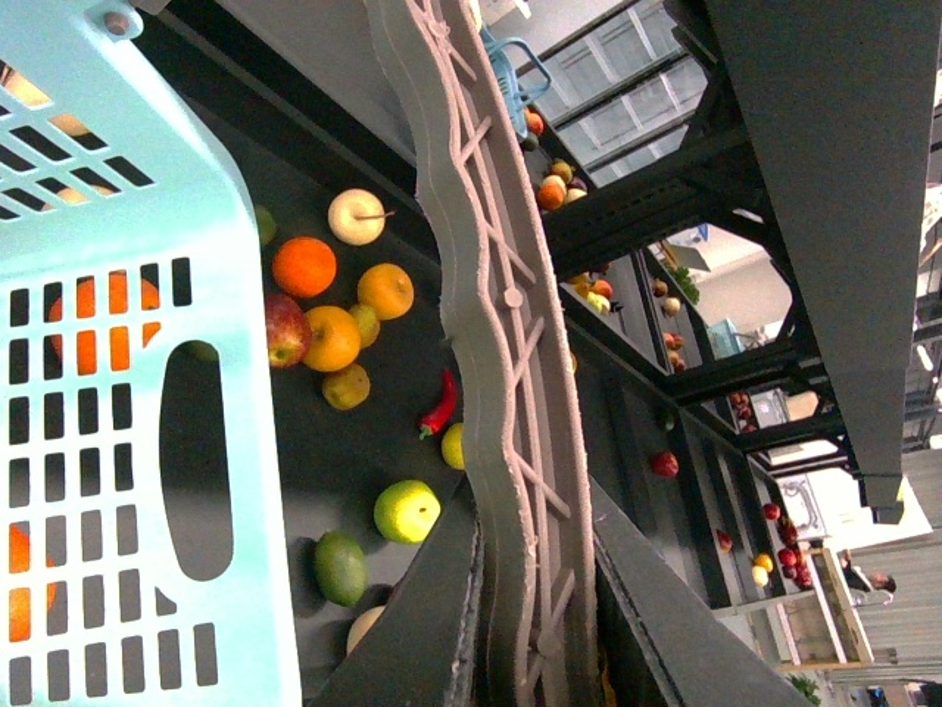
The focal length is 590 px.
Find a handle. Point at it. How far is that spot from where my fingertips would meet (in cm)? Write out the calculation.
Where the fingertips would meet: pixel (521, 482), depth: about 10.2 cm
Handle: pixel (484, 293), depth: about 8.0 cm
Ahead = object depth - fingertip depth = 8.0 - 10.2 = -2.2 cm
Right of the fingertips: about -0.7 cm
Down from the fingertips: about -3.0 cm
Distance = sqrt(ahead^2 + right^2 + down^2) = sqrt((-2.2)^2 + (-0.7)^2 + (-3.0)^2) = 3.8 cm
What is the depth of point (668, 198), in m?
1.053
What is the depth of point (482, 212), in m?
0.084
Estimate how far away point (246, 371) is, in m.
0.254
